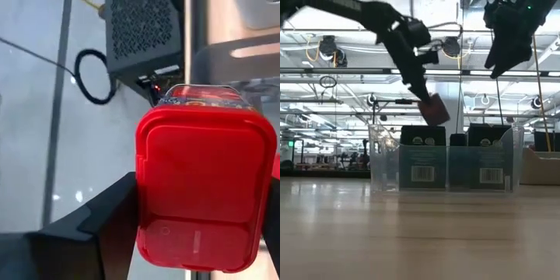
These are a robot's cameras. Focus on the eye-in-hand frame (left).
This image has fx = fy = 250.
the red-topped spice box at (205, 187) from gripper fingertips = 2.2 centimeters.
